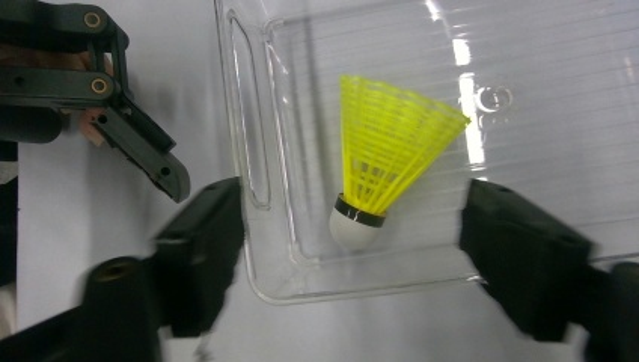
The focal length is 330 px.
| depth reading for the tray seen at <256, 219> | 19.5cm. |
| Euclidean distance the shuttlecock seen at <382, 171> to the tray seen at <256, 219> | 8.2cm. |
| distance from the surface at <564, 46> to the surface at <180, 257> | 22.4cm. |
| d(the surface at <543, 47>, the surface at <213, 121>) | 19.9cm. |
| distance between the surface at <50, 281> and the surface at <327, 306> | 17.9cm. |
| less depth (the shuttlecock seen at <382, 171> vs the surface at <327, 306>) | The shuttlecock seen at <382, 171>. |
